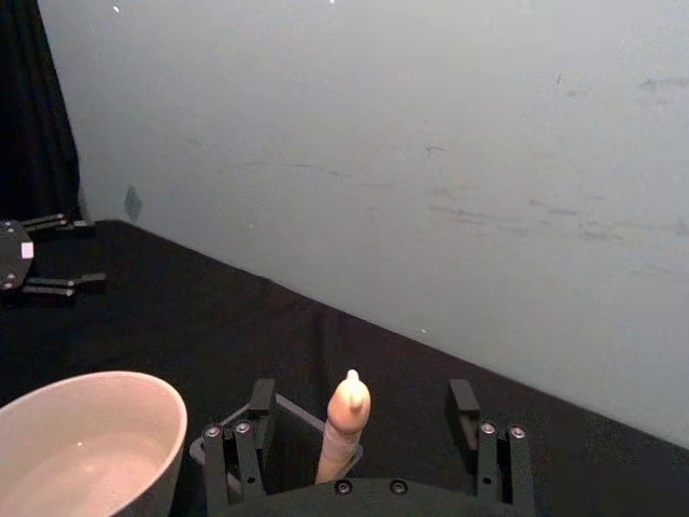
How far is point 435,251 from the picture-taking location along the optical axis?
0.453 metres

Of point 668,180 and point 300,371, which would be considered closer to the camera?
point 668,180

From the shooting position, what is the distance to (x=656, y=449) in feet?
1.169

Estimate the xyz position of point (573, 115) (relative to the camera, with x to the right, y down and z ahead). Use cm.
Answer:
(18.7, -11.6, 34.1)

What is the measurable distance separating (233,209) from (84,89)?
0.429 metres

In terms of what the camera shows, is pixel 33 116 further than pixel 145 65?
Yes

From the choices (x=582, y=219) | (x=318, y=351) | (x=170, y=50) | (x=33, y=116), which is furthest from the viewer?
(x=33, y=116)

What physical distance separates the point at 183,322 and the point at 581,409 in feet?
1.442

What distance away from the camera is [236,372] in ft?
1.418

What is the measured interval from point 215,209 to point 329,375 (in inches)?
13.75

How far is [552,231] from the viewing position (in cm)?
37.7

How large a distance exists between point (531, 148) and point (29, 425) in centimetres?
43.8

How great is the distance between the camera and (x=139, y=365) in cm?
43.5

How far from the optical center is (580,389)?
1.327ft

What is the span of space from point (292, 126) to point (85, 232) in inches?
10.10

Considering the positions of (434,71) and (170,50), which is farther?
(170,50)

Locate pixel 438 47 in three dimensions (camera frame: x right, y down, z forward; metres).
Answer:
(0.089, -0.194, 0.387)

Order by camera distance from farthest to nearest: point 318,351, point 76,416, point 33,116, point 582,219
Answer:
point 33,116
point 318,351
point 582,219
point 76,416

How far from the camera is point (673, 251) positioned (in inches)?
13.02

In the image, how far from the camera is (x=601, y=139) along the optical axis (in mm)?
334

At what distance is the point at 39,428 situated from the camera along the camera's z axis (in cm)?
28.8

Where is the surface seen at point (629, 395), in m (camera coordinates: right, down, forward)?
(0.260, 0.124, 0.381)

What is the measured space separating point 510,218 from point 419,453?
0.225 meters
